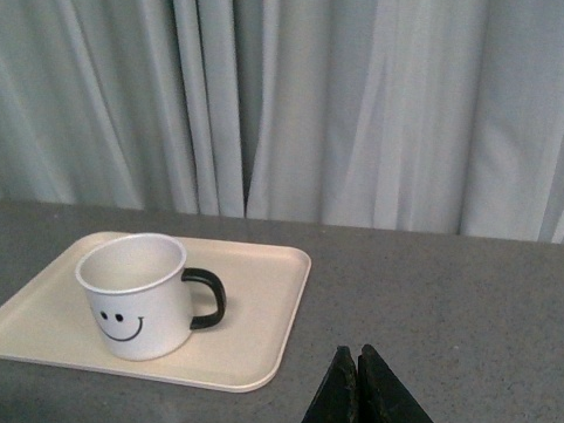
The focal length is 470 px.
How much jaw opening does the mug require? (Unit: inches) -> About 4.0 inches.
Quick one: depth of the mug? (Unit: inches) -> Its depth is about 18.4 inches.
